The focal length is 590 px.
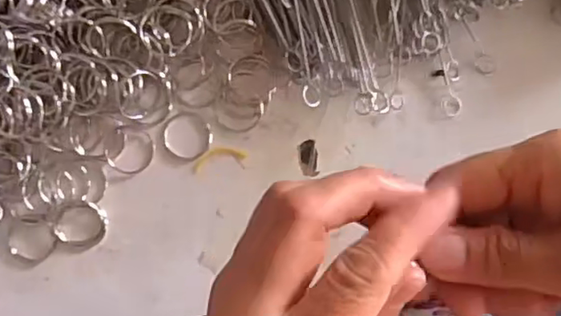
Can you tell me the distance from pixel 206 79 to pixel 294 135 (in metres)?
0.053

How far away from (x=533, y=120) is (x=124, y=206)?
0.213 meters

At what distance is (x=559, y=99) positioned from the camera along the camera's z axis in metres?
0.299

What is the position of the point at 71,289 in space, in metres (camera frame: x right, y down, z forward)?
(-0.107, 0.067, 0.299)

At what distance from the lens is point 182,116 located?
0.981 feet

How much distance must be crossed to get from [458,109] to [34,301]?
0.774ft

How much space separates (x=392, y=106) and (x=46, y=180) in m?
0.177

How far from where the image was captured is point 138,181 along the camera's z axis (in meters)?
0.298

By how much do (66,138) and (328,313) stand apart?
170mm

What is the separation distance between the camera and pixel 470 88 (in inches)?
11.68

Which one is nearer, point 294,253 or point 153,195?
point 294,253

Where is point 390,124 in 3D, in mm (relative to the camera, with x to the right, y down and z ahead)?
(56, -17, 298)

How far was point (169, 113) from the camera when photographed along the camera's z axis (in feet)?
0.978

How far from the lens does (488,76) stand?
0.295 metres

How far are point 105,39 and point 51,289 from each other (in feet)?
0.424

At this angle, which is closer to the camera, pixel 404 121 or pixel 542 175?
pixel 542 175

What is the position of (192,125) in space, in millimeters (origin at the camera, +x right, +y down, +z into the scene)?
(-45, -17, 300)

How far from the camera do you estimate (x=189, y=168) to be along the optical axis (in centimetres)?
29.7

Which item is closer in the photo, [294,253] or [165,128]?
[294,253]

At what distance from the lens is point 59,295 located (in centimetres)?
29.9

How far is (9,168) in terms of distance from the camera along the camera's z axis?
296 millimetres
